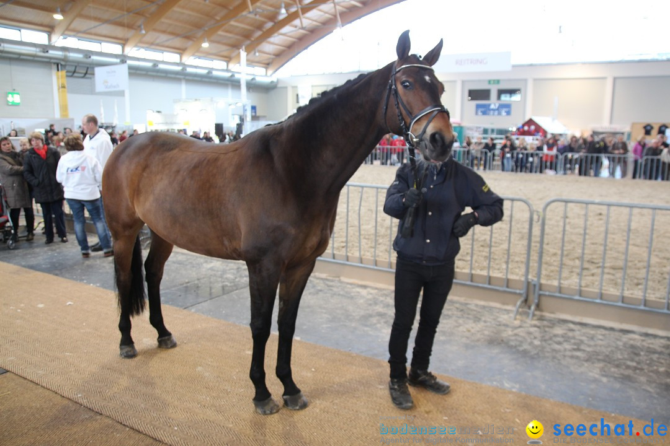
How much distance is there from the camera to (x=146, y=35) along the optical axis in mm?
25703

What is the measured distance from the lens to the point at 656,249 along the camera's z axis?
629 centimetres

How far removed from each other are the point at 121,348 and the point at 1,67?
23299 mm

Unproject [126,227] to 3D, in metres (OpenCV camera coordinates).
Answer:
(-1.62, 0.03, 3.50)

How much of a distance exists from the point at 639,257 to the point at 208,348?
220 inches

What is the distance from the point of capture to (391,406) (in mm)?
2801

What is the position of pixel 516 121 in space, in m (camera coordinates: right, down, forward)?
(11.54, -6.45, 28.67)

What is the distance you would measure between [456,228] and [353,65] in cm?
3125

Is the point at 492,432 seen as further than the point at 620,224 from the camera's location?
No

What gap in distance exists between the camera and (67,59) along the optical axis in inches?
843

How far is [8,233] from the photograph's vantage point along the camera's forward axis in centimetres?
727

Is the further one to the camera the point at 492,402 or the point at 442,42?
the point at 492,402

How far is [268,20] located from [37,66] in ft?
45.0

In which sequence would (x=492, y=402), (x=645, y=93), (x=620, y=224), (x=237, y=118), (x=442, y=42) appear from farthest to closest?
(x=645, y=93) > (x=237, y=118) > (x=620, y=224) > (x=492, y=402) > (x=442, y=42)

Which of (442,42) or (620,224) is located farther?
(620,224)

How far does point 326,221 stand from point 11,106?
973 inches

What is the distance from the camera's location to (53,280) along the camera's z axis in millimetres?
5230

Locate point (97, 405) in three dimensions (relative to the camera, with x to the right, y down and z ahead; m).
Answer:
(-1.45, 1.11, 2.74)

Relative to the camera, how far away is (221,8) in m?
26.0

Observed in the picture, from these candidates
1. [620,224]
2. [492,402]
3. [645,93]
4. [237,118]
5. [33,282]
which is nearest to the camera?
[492,402]

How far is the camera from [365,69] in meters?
29.9

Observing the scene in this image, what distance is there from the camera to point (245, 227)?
2.58m

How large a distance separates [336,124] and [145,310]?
10.7 feet
